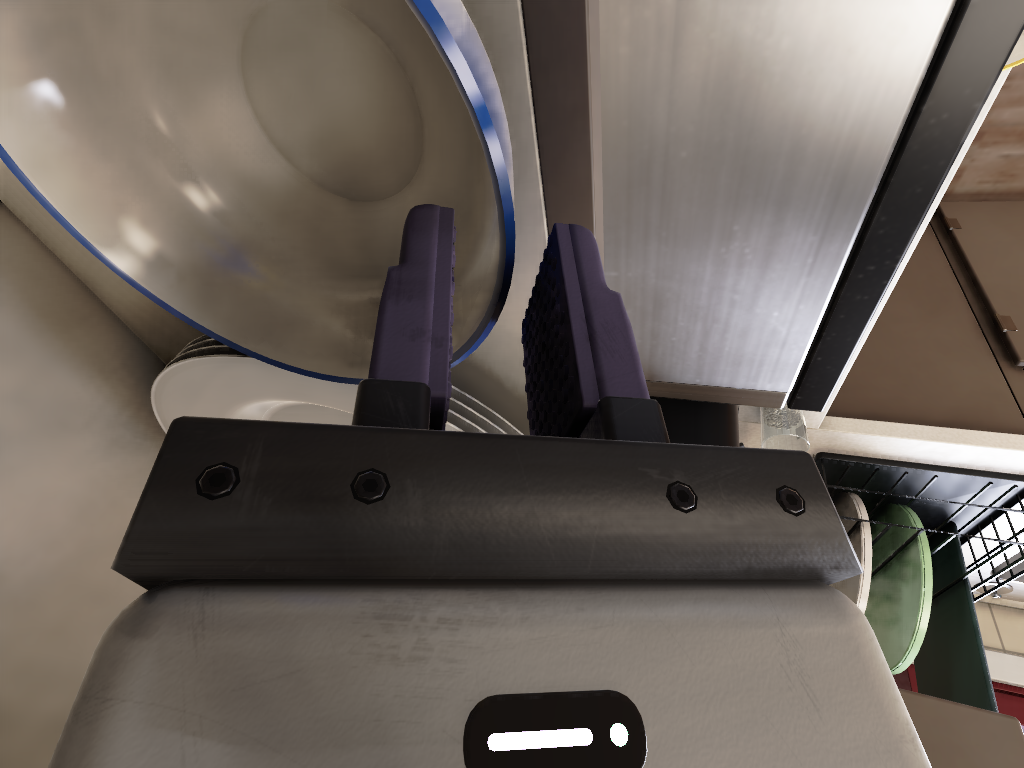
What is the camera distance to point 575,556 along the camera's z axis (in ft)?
0.203

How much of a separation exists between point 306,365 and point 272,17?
4.27 inches

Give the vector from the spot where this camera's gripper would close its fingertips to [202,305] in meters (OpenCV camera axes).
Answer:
(-0.109, 0.000, 0.051)

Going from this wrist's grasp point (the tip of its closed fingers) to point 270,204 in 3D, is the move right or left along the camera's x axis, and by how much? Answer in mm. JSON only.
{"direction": "left", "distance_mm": 87}

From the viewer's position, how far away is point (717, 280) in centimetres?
35.1

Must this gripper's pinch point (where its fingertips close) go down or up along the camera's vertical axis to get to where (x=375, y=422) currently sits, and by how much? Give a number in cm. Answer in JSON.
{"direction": "down", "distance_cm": 3.4}

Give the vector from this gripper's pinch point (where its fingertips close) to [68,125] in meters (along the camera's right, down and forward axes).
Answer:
(-0.126, -0.048, 0.017)

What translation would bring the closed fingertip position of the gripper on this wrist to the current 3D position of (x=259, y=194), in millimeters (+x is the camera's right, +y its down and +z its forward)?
(-90, -43, 55)

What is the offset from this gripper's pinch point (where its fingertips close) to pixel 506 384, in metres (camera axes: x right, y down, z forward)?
(0.002, 0.029, 0.130)

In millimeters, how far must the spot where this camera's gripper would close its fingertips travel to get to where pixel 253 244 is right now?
116

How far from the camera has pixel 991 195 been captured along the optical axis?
1.325 meters

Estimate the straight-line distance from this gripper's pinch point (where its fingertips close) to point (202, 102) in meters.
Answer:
0.121

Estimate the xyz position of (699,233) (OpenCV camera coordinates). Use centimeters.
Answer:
(12.6, -10.1, 32.7)

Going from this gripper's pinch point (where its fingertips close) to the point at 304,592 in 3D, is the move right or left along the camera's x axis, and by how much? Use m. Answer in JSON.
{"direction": "left", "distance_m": 0.018}

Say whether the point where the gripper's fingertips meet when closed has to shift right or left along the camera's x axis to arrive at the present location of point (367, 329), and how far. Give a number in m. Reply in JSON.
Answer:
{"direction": "left", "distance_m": 0.050}

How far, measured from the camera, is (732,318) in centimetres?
37.3

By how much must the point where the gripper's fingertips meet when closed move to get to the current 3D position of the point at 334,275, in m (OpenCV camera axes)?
(-0.066, -0.015, 0.067)

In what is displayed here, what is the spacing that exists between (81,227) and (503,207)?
143 millimetres

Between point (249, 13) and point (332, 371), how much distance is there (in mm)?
111

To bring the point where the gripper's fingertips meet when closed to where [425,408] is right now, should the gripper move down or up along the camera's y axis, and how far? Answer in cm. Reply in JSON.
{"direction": "down", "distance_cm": 3.3}
